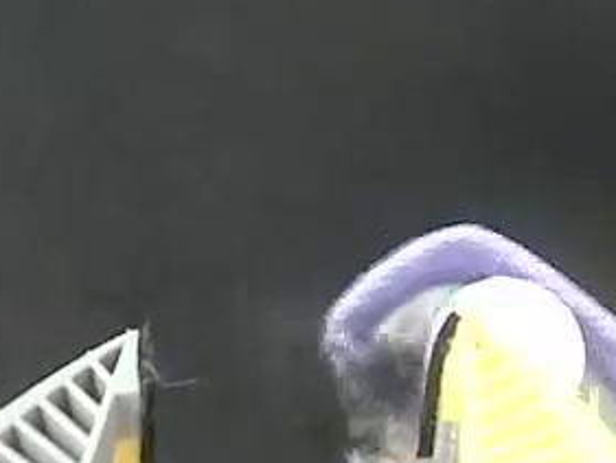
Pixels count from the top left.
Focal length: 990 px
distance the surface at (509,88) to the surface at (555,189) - 4.4 centimetres.
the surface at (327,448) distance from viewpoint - 33.9 centimetres.
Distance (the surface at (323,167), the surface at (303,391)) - 8.4 centimetres.
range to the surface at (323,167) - 37.2 centimetres.
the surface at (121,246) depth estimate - 36.3 centimetres.
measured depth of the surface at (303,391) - 34.5 centimetres.
